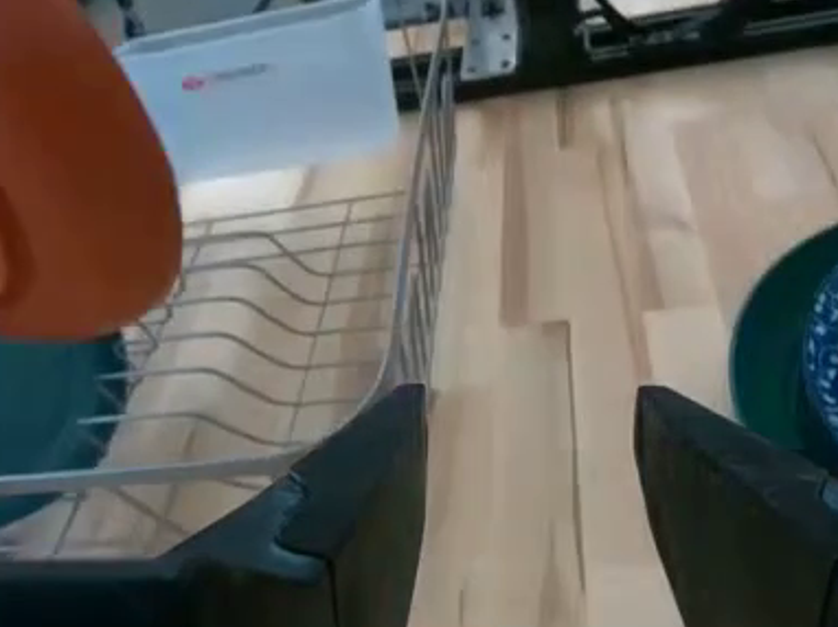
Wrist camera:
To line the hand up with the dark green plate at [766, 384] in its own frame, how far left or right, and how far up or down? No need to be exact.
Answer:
Move the gripper 13 cm right and 10 cm down.
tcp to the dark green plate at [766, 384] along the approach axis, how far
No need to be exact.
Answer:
Roughly 20 cm.
